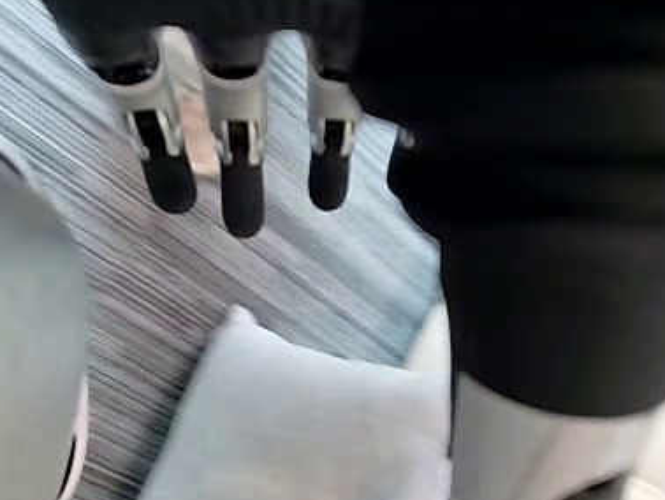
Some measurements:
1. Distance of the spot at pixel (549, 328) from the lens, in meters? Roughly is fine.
~0.07 meters
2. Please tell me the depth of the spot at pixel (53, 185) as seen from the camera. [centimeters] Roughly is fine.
~55 centimeters
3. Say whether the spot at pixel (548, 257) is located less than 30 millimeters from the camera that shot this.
no
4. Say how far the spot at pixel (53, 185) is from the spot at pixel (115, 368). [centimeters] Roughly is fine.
~20 centimeters
